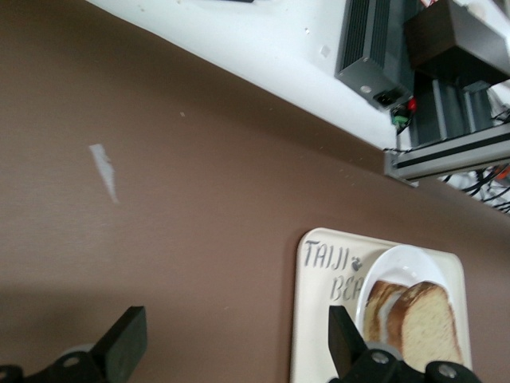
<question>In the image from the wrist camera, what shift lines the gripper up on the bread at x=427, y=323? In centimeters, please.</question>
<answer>I'd say 21.3 centimetres to the right and 10.9 centimetres down.</answer>
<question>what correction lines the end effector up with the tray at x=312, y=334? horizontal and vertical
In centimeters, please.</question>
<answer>I'd say 7.4 centimetres to the right and 11.6 centimetres down.</answer>
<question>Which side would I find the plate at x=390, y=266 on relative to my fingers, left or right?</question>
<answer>My answer: right.</answer>
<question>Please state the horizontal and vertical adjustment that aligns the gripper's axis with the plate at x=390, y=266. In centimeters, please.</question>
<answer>Aligning the claw with the plate at x=390, y=266 in the gripper's frame takes 19.4 centimetres to the right and 6.0 centimetres down.</answer>
